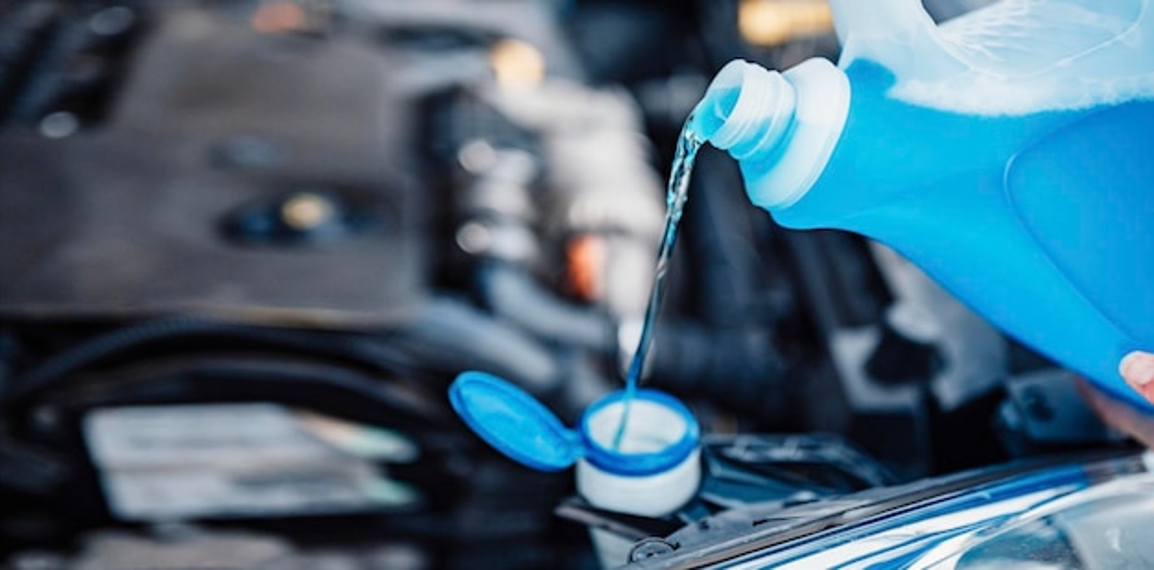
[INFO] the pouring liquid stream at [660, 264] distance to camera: 59.0 cm
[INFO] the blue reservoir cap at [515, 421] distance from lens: 57.1 cm
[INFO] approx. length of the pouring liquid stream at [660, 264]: 13.0 cm
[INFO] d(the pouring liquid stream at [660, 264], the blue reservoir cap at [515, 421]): 8.4 cm
